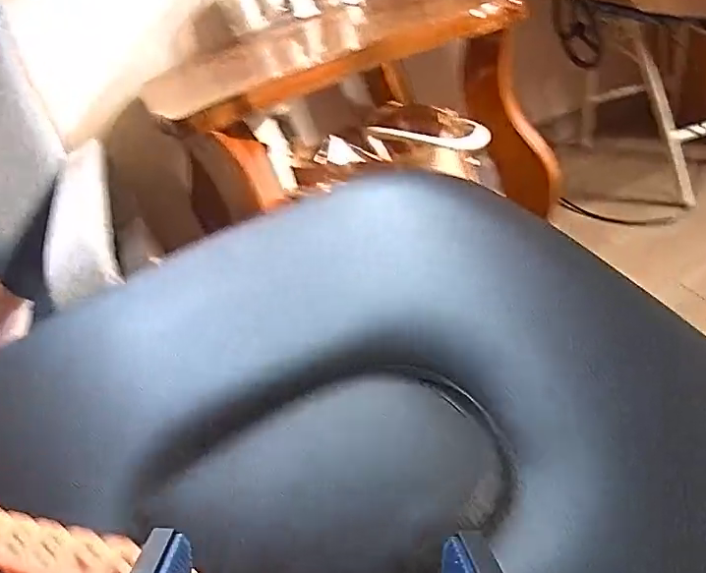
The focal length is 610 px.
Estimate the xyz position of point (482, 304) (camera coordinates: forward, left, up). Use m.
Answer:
(0.304, -0.066, -0.008)

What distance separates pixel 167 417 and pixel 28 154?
737mm

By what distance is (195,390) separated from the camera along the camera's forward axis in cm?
31.0

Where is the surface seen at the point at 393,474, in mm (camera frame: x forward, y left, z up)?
(231, -17, -74)

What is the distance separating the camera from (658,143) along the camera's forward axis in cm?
146.8

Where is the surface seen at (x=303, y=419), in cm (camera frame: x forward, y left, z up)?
(27.1, 2.3, -6.0)

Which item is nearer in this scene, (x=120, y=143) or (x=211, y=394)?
(x=211, y=394)

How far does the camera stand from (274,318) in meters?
0.344

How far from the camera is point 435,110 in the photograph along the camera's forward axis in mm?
894

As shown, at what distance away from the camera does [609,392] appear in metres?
0.235

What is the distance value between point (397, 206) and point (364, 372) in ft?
0.531

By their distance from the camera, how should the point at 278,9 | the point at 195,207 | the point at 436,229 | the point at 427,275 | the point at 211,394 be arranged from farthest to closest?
the point at 195,207
the point at 278,9
the point at 436,229
the point at 427,275
the point at 211,394

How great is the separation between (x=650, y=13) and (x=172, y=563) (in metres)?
1.374

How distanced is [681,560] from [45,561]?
8.60 inches

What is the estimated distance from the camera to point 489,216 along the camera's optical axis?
372 millimetres

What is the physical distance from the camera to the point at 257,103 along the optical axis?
72.5 cm

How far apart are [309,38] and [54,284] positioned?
60.9 cm

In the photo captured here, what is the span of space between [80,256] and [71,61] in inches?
30.46

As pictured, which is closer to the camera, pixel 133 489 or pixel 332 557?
pixel 332 557

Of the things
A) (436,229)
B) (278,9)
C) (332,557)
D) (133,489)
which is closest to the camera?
(332,557)

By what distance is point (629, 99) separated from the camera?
4.998 feet

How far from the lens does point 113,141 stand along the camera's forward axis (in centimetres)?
118.4

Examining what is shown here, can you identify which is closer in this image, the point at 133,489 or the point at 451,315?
the point at 133,489
